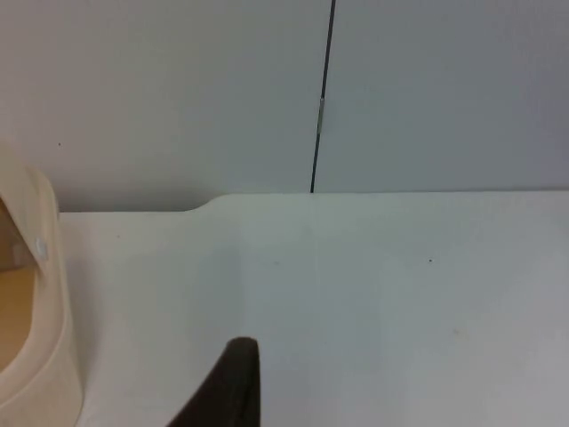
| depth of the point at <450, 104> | 595 millimetres |
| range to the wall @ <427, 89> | 578 millimetres |
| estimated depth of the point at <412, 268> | 608 millimetres |
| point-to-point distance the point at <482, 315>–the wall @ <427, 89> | 245 millimetres |
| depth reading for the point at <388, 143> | 631 millimetres |
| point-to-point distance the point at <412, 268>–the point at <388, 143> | 147 millimetres |
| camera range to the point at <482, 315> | 570 millimetres |
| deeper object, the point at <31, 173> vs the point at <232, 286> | the point at <232, 286> |
